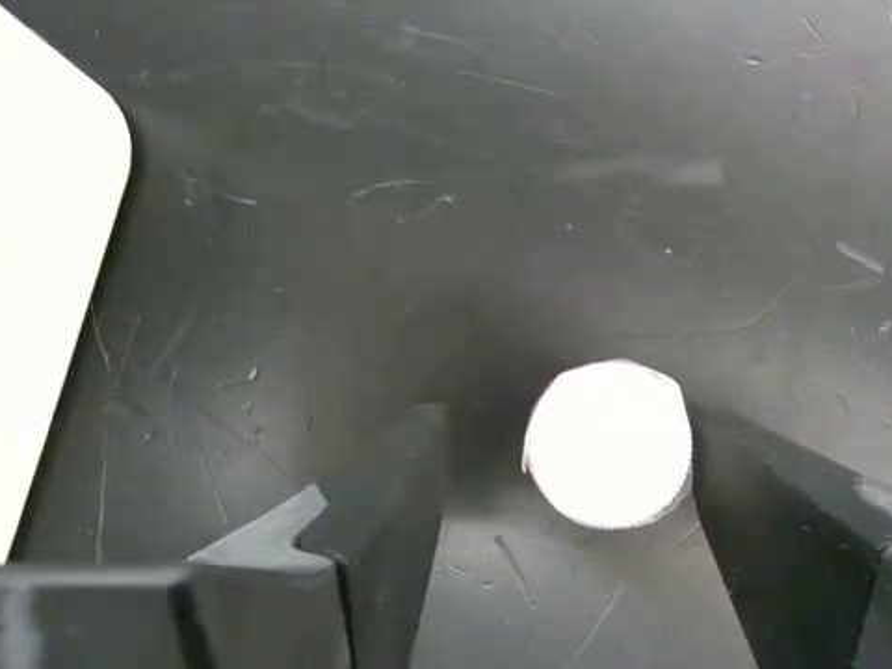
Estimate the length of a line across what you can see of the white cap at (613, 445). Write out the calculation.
True size ≈ 2.5 cm
Edges: (524, 445), (690, 445)
Size in the image = 690 - 524 = 166 px
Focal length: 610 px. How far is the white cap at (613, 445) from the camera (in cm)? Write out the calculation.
Depth = focal length * true size / size in the image = 610 * 2.5 / 166 = 9.2 cm
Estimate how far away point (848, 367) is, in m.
0.156
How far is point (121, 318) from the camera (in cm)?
16.3
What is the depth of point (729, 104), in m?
0.160
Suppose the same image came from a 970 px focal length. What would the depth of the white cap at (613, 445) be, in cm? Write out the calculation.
Depth = focal length * true size / size in the image = 970 * 2.5 / 166 = 14.6 cm
